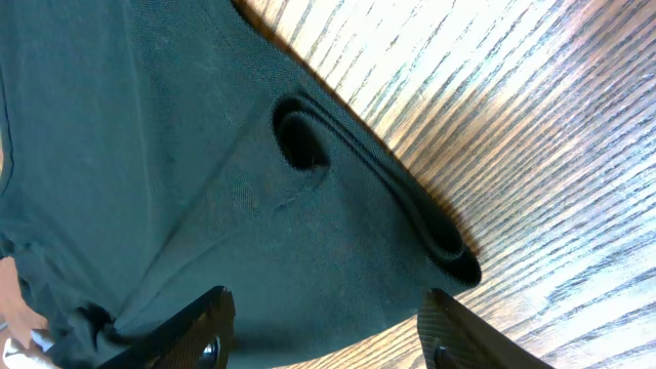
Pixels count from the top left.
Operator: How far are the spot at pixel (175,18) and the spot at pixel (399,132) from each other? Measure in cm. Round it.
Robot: Looks like 11 centimetres.
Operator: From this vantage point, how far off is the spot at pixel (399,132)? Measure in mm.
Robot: It's about 123 millimetres away.
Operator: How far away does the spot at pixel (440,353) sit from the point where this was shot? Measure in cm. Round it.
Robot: 8 centimetres, roughly.
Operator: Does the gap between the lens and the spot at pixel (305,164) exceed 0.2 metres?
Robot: no
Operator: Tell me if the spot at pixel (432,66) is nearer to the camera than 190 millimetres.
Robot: yes
